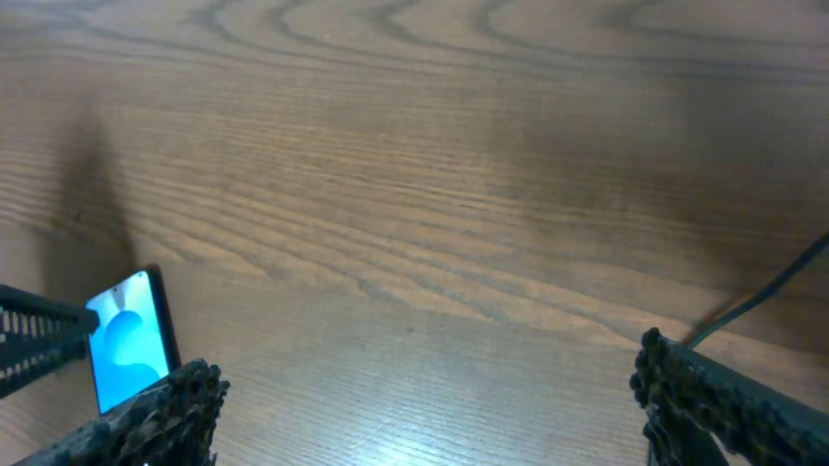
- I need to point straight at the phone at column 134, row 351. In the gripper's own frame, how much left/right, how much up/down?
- Move the gripper 23.1 cm left and 16.4 cm down.
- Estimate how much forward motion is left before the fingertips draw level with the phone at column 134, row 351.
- 20.0 cm forward.
